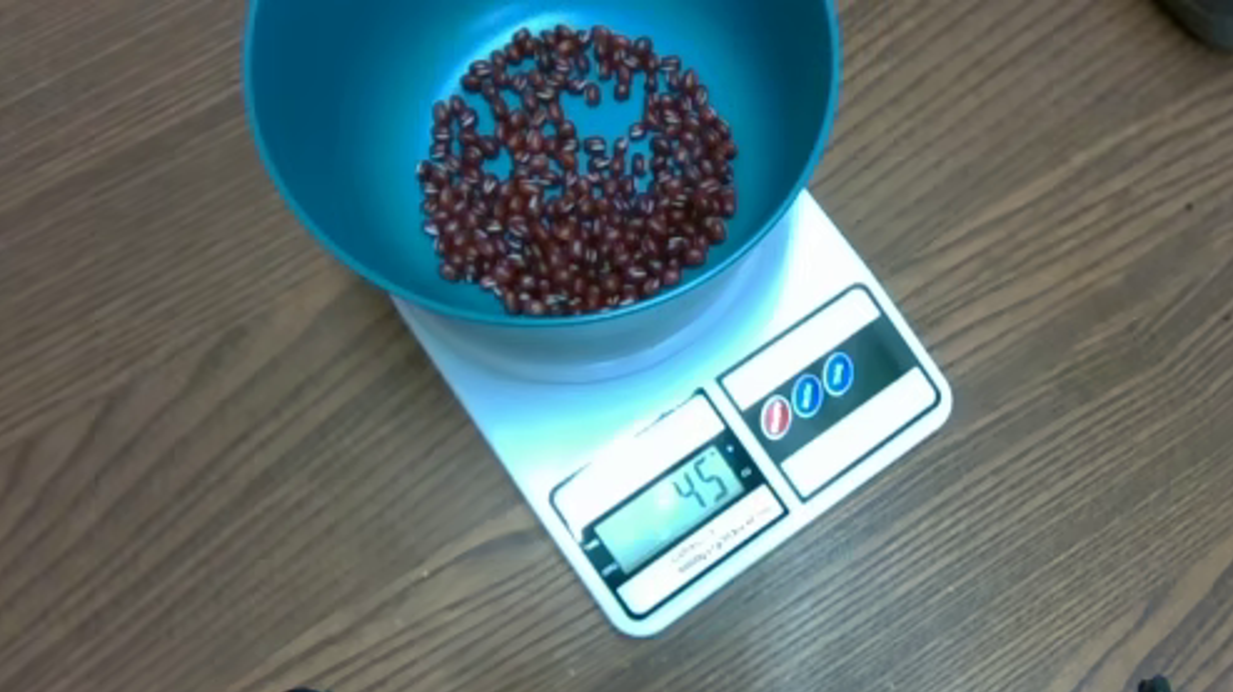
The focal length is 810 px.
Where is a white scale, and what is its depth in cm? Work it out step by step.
Location: (680, 440)
Endpoints: (512, 479), (849, 247)
Span in the image = sqrt((849 - 512)^2 + (479 - 247)^2) = 409 px
True span: about 15.2 cm
Distance from the camera = focal length * true span / span in the image = 810 * 15.2 / 409 = 30.1 cm
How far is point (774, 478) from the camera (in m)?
0.297
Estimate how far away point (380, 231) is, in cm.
26.0
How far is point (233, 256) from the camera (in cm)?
32.0
